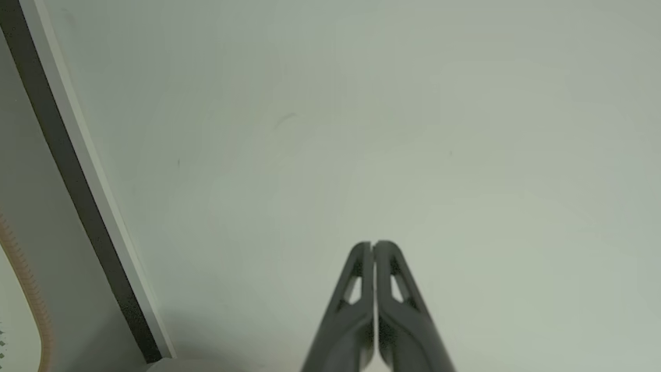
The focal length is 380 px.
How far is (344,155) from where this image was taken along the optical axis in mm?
590

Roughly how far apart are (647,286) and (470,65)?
1.780 feet

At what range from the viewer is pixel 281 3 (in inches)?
20.11

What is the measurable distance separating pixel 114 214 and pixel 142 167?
0.110 meters

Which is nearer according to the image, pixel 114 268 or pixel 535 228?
pixel 535 228

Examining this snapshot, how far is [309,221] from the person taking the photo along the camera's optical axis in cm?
64.9

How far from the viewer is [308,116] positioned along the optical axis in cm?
57.0

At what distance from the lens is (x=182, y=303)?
764mm

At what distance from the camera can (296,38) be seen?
527mm

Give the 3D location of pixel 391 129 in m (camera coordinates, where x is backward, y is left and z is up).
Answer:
(-0.564, -0.092, 0.083)

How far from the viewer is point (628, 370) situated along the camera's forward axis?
0.727m

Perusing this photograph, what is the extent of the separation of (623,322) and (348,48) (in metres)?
0.729

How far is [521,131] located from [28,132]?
724mm

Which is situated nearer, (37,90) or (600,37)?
(600,37)

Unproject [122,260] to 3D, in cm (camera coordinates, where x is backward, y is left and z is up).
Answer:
(-71.1, 37.4, -13.6)

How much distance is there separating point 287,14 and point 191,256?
445 millimetres

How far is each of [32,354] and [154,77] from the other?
378 millimetres

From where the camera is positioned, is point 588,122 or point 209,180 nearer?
point 588,122

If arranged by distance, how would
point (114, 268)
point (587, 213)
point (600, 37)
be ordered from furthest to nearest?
point (114, 268), point (587, 213), point (600, 37)

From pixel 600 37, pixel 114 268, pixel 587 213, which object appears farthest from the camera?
pixel 114 268

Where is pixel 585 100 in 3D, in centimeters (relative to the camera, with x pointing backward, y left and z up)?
(-51.4, -36.0, 12.2)

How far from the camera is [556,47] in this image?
0.492 m

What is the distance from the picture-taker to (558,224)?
0.602 metres
